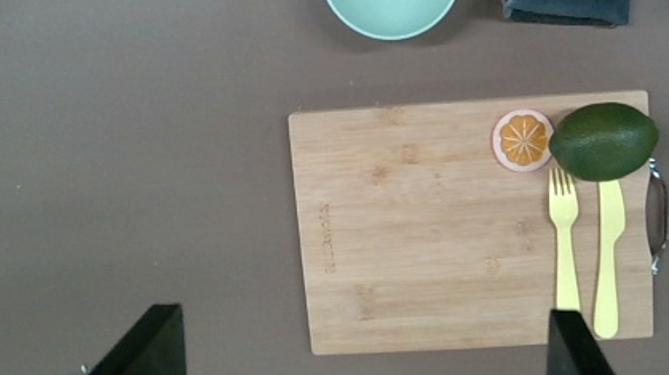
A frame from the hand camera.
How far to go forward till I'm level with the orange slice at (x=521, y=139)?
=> 39.7 cm
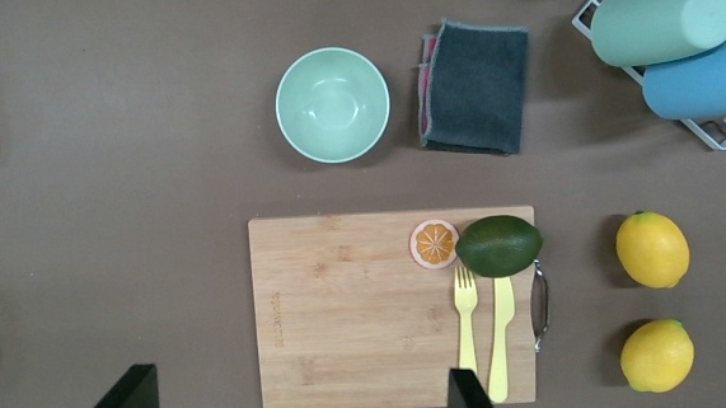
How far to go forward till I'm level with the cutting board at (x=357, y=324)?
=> 40.5 cm
